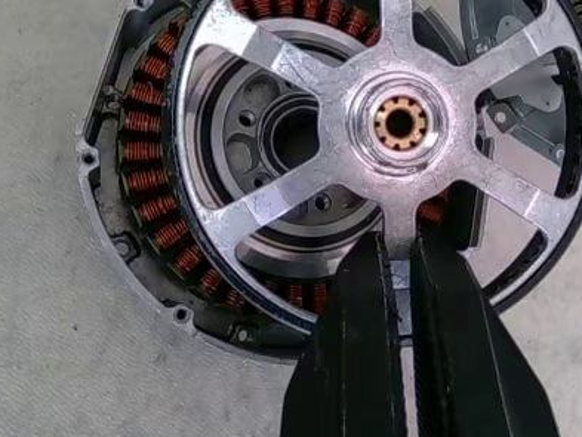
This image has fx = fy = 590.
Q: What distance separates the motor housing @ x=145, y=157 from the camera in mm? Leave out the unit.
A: 130
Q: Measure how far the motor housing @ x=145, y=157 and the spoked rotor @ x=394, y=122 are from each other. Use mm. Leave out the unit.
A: 62
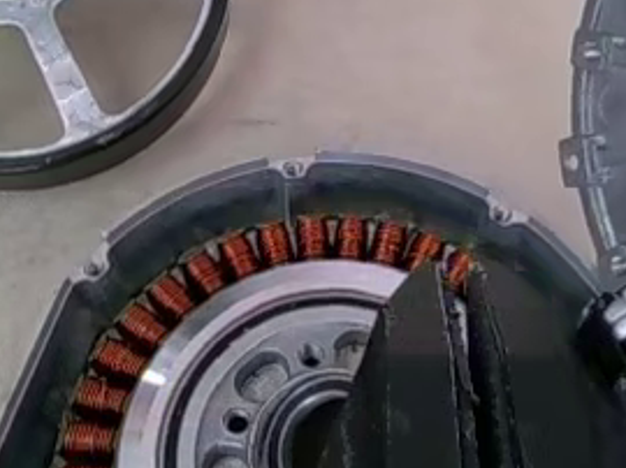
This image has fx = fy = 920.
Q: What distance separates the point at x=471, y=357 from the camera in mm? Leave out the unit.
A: 83
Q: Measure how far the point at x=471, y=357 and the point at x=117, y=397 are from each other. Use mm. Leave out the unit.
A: 70
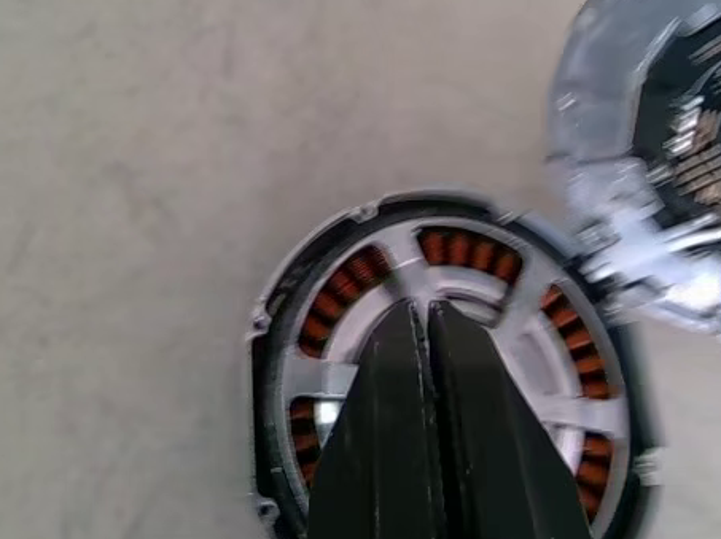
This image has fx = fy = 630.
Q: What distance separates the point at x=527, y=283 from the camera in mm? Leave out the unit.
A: 118
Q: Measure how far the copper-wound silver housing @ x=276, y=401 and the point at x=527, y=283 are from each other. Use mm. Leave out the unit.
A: 51
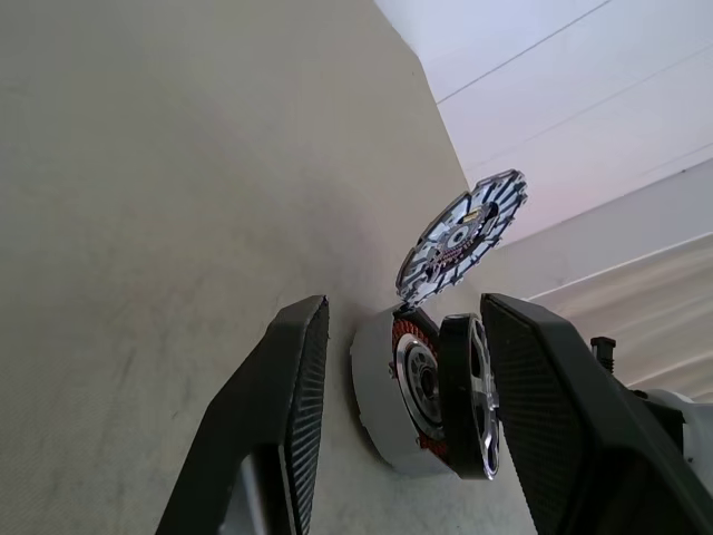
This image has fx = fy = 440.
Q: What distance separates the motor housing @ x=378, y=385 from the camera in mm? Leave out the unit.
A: 213
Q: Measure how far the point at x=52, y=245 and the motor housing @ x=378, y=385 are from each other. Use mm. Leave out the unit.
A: 147
